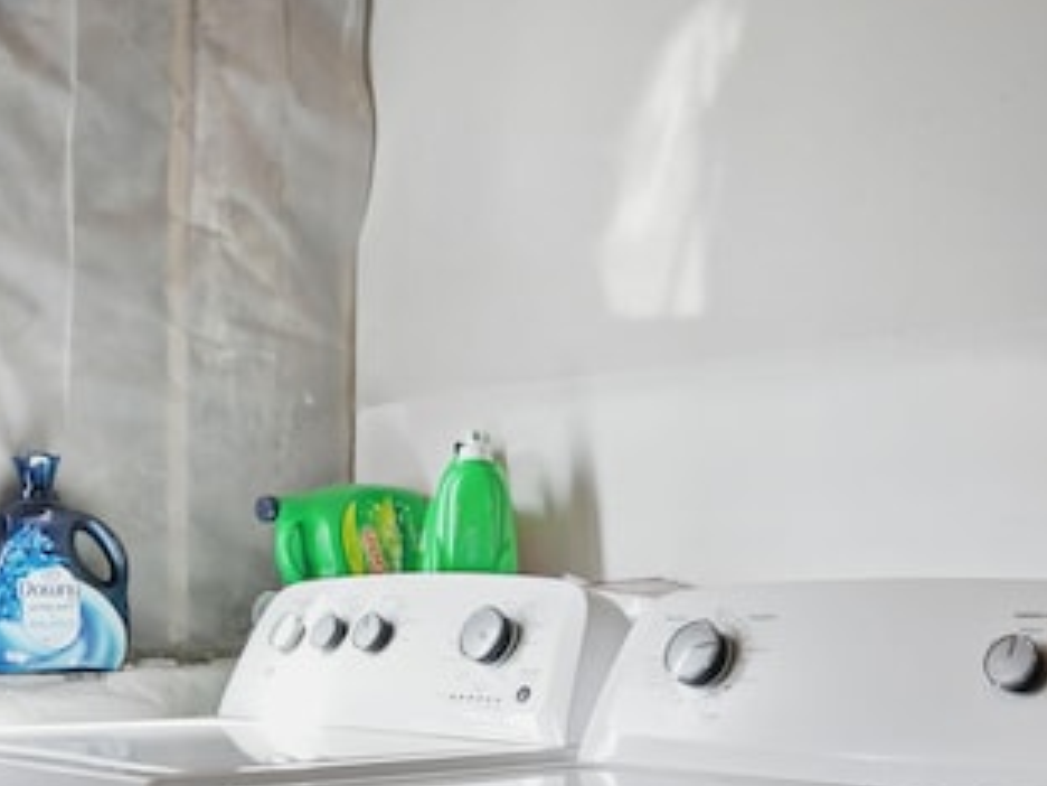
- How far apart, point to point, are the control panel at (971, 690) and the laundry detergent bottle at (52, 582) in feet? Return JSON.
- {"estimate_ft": 3.9}
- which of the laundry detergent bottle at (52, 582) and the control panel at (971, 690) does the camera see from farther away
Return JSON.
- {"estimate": "laundry detergent bottle"}
